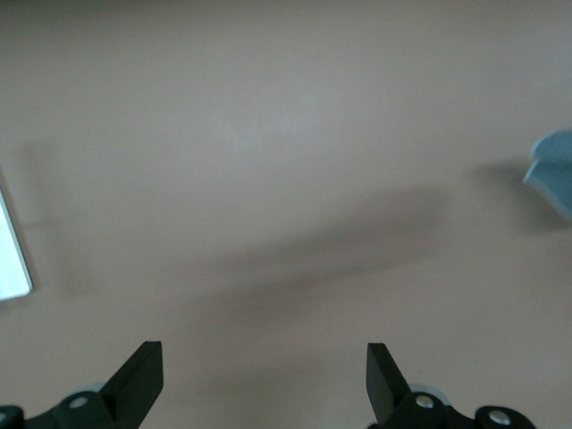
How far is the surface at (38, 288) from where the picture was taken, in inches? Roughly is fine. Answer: 22 inches, roughly.
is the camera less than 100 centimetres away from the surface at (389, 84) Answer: Yes
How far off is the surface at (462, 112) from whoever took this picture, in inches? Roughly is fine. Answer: 21 inches, roughly.
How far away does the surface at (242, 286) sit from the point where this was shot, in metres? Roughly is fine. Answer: 0.56 metres, roughly.
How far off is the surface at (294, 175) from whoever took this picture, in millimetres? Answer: The camera is 542 millimetres from the surface at (294, 175).
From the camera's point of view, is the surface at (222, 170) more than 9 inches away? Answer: Yes
